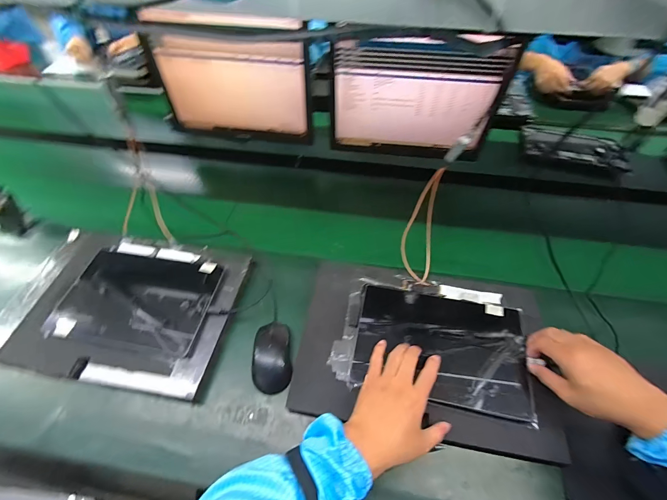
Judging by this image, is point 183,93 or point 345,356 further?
point 183,93

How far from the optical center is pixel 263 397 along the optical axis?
474mm

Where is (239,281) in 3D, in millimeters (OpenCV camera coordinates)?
(-173, 58, 564)

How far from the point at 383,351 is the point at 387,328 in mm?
587

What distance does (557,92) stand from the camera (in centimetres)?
97.3

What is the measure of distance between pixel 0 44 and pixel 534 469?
1974 mm

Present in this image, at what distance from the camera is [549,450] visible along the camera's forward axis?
0.402 metres

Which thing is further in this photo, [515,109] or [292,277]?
[515,109]

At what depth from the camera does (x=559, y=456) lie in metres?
0.396

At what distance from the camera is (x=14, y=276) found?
0.608m

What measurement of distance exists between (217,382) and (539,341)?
0.482 meters

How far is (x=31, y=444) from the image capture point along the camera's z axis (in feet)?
1.435

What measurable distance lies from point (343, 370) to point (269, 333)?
133 mm

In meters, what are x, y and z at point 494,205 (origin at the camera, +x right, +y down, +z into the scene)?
(0.487, -0.136, 0.931)

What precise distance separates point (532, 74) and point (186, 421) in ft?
4.501

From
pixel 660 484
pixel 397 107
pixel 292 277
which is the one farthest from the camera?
pixel 397 107

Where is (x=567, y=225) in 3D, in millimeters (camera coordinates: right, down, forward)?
(769, -81, 1009)

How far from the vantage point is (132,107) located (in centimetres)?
88.3

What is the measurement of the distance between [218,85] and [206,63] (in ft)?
0.158

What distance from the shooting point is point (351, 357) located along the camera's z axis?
1.579 ft

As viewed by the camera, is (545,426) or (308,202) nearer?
(545,426)

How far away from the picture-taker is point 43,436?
1.446ft

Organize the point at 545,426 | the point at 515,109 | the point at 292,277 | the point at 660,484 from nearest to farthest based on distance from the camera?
1. the point at 660,484
2. the point at 545,426
3. the point at 292,277
4. the point at 515,109
